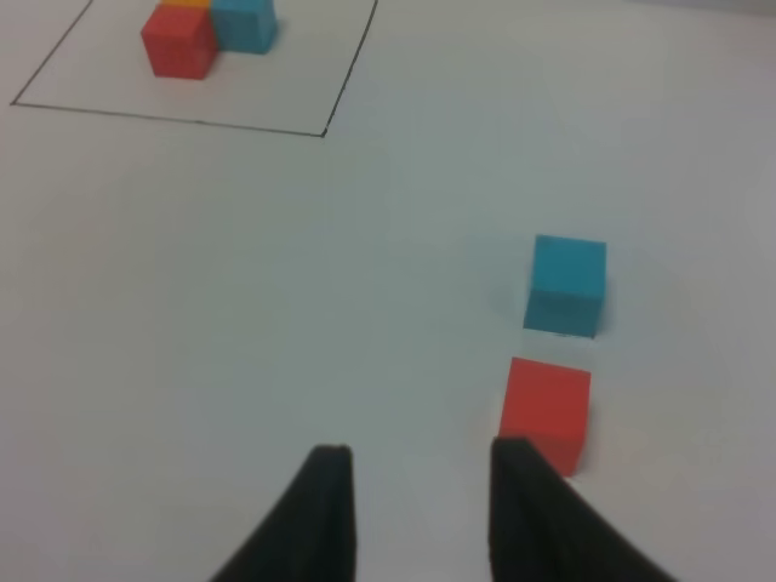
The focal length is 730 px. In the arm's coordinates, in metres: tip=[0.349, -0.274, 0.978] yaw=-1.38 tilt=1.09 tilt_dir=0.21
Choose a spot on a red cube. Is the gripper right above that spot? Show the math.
Red cube: pixel (546, 411)
Spot straight below the gripper: below the picture
Offset right in the picture ≈ 0.066 m
Offset up in the picture ≈ 0.129 m
Picture right, in the arm's axes = (cos(yaw), sin(yaw)) = (cos(-1.38), sin(-1.38)) = (0.190, -0.982)
Picture up, in the arm's axes = (-sin(yaw), cos(yaw)) = (0.982, 0.190)
Move = offset right × picture right + offset up × picture up = 0.066 × (0.190, -0.982) + 0.129 × (0.982, 0.190) = (0.139, -0.040) m
Target = tip + move = (0.349, -0.274) + (0.139, -0.040) = (0.488, -0.314) m
Distance to move = √(0.139² + (-0.040)²) = 0.145 m
Lined up (within 0.02 m)? 0.145 ≥ 0.02, so no
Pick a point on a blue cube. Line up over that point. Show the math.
Blue cube: pixel (566, 283)
Spot straight below the gripper: below the picture
Offset right in the picture ≈ 0.088 m
Offset up in the picture ≈ 0.210 m
Picture right, in the arm's axes = (cos(yaw), sin(yaw)) = (cos(-1.38), sin(-1.38)) = (0.190, -0.982)
Picture up, in the arm's axes = (-sin(yaw), cos(yaw)) = (0.982, 0.190)
Move = offset right × picture right + offset up × picture up = 0.088 × (0.190, -0.982) + 0.210 × (0.982, 0.190) = (0.223, -0.047) m
Target = tip + move = (0.349, -0.274) + (0.223, -0.047) = (0.572, -0.321) m
Distance to move = √(0.223² + (-0.047)²) = 0.228 m
Lined up already (within 0.02 m)? 0.228 ≥ 0.02, so no
